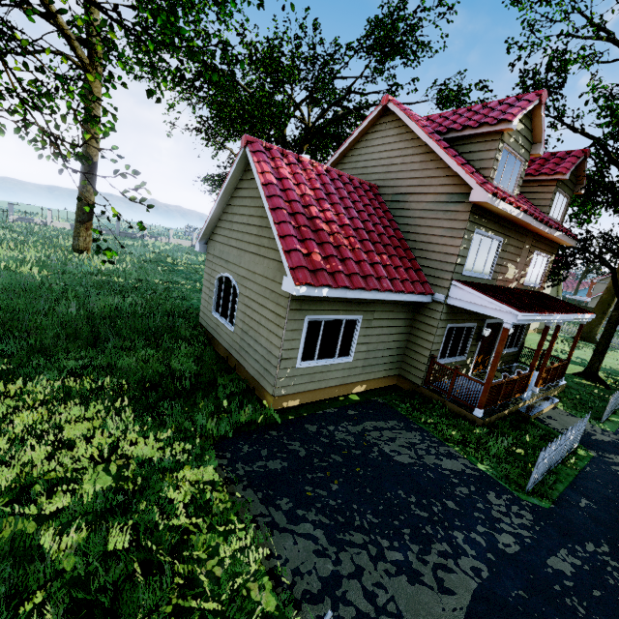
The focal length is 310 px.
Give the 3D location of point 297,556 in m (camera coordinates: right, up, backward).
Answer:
(-0.17, -3.45, -4.32)

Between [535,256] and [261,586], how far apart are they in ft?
47.0

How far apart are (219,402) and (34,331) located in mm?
5606

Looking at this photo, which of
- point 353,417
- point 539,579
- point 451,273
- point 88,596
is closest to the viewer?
point 88,596

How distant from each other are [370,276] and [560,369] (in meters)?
10.6

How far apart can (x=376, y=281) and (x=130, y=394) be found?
6474 millimetres

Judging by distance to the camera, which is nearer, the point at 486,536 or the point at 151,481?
the point at 151,481

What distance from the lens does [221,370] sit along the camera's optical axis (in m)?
9.02

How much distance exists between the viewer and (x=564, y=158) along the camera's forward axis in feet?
39.3

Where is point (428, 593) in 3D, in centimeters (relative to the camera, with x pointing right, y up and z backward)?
(163, -388, -423)

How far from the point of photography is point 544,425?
388 inches

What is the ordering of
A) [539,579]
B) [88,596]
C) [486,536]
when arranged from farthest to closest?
[486,536], [539,579], [88,596]

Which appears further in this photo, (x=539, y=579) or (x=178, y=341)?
(x=178, y=341)

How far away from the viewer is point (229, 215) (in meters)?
10.0

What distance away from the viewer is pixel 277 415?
728cm

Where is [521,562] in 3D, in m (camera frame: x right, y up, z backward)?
(3.42, -4.07, -4.98)

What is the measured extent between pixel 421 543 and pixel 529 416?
7187 millimetres

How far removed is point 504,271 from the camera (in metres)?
11.2

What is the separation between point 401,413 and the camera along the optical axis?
8742mm

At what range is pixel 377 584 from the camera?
420cm

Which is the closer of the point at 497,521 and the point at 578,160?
the point at 497,521

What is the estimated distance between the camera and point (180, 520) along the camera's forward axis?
449cm

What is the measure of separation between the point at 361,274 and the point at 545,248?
994 centimetres
